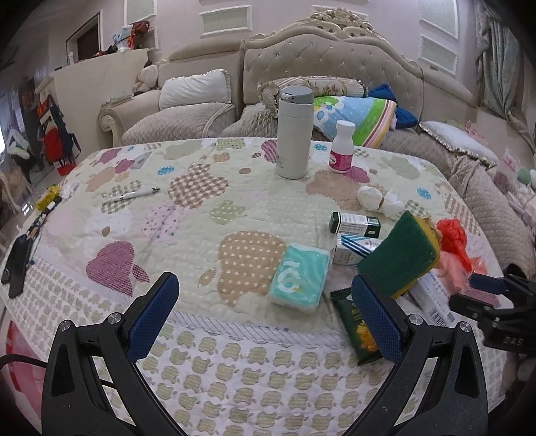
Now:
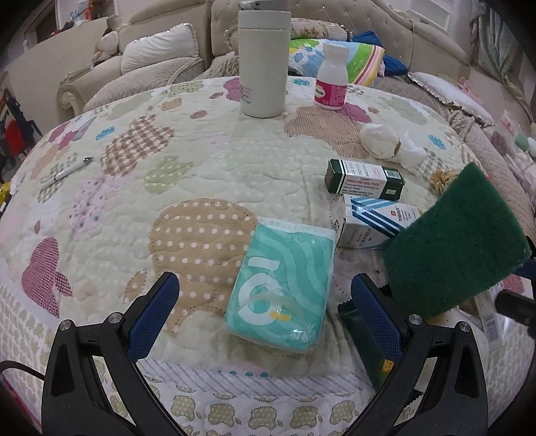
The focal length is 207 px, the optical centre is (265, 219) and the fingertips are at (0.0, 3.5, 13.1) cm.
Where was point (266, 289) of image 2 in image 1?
[292, 275]
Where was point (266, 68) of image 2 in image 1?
[295, 145]
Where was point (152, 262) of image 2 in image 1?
[220, 264]
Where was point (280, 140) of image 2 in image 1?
[302, 197]
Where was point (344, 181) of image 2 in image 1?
[340, 225]
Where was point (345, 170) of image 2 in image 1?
[341, 219]
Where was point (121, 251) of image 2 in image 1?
[196, 256]
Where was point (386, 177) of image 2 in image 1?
[368, 223]
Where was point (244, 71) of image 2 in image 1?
[281, 146]
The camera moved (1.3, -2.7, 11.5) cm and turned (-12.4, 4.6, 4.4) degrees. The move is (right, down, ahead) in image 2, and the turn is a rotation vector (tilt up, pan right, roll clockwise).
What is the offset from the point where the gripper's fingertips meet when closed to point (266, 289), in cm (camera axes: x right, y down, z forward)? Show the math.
Match in image 1: (292, 275)
Lens distortion: small
With the camera's turn undone = (292, 275) rotated by (12.4, -4.6, -4.4) degrees = (277, 227)
Parallax in y = 227 - 289 = -62 px
Pixels from centre = 227 - 219 = 8 px
Depth = (focal length * move down - pixels from centre * move ahead) / parallax = (207 * (-2.7) - 8 * 11.5) / (-62) = (-558.9 - 92) / (-62) = -650.9 / (-62) = 10.5 cm
Right of the camera ~ 0.0 cm
Down from the camera ~ 3.7 cm
From the fingertips = (right, down, depth) - fingertips = (0.0, 3.7, 10.5) - (0.0, 3.5, 13.1) = (0.0, 0.2, -2.6) cm
Between the fingers? maybe
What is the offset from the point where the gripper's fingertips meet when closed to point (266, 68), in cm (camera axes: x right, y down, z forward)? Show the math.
Match in image 1: (295, 145)
Lens distortion: too large to triangulate
Estimated depth ~ 19.9 cm
Right of the camera ~ 0.1 cm
Down from the camera ~ -17.9 cm
From the fingertips = (right, down, depth) - fingertips = (0.1, -17.9, 19.9) - (0.0, 3.5, 13.1) = (0.1, -21.4, 6.8) cm
Between the fingers? no
